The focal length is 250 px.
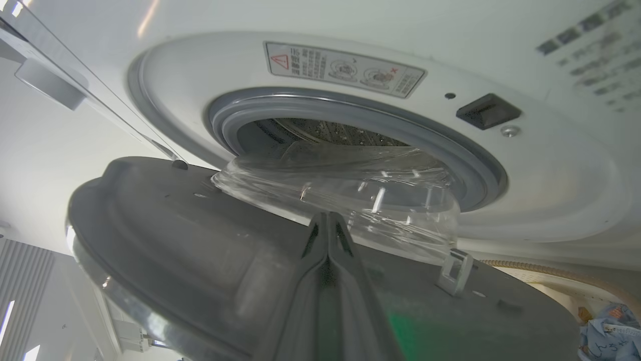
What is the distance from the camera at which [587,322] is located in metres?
0.313

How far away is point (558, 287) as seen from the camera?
13.66 inches

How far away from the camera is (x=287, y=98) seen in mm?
143

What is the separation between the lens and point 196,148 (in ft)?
0.894

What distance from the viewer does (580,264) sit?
304 millimetres

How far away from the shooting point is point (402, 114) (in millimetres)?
121
